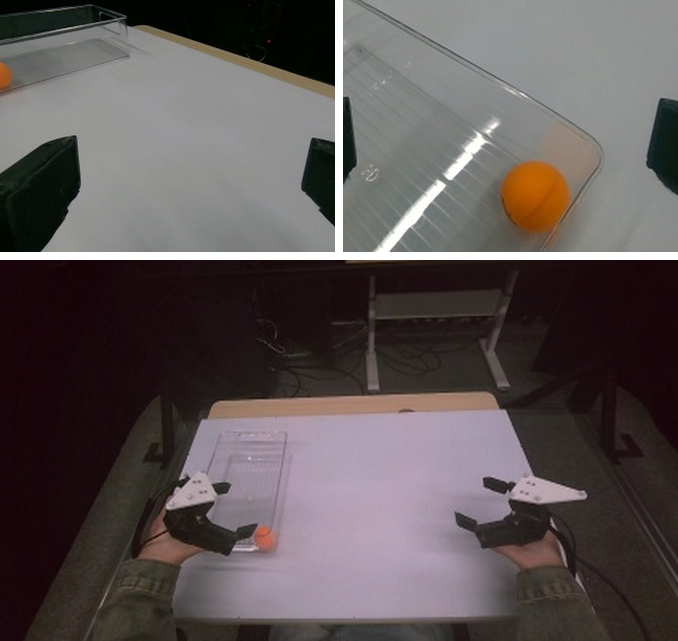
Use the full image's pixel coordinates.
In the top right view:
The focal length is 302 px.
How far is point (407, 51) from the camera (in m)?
0.30
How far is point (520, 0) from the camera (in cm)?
32.9
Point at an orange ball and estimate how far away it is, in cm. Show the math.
Pixel: (536, 195)
Edge pixels: (516, 223), (553, 167)
Apparent size = √((553 - 516)² + (223 - 167)²) = 67 px
Physical size ≈ 3.8 cm
Distance from the camera = focal length × physical size / apparent size = 302 × 3.8 / 67 = 17.1 cm
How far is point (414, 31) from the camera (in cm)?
30.9
